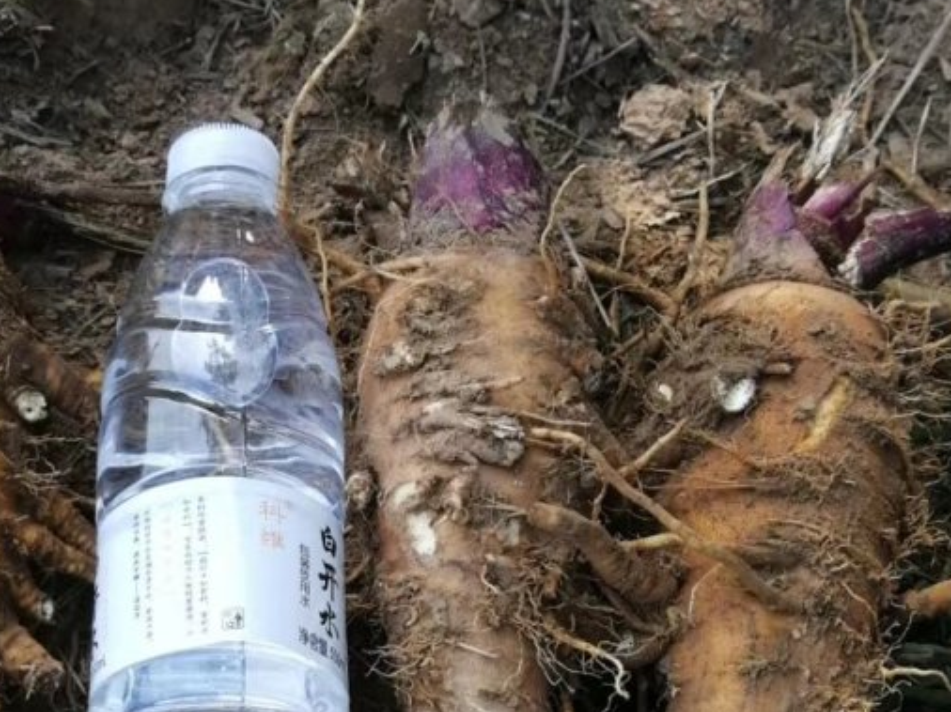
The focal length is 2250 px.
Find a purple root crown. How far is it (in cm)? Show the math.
Position in the image: (478, 175)
Edges: (425, 145), (544, 215)
Span in pixels = √((544 − 425)² + (215 − 145)²) = 138 px
True span ≈ 3.7 cm
Depth = focal length × true span ÷ span in pixels = 2250 × 3.7 ÷ 138 = 60.3 cm
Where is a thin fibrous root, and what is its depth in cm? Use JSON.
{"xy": [346, 32], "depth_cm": 63.9}
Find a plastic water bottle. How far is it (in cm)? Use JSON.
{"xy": [220, 619], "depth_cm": 52.7}
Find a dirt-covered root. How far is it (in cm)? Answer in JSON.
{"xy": [463, 592], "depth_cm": 56.6}
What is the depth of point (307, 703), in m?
0.543
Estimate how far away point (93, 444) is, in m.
0.613
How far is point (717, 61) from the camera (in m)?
0.660
